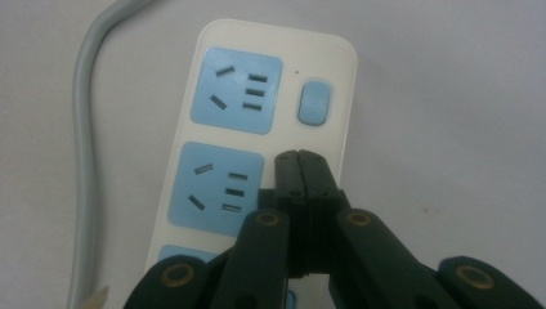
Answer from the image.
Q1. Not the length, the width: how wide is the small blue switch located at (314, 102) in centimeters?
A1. Approx. 1.2 cm

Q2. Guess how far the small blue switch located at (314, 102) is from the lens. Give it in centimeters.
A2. Approx. 11.5 cm

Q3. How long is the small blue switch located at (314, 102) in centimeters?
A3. Approx. 1.9 cm

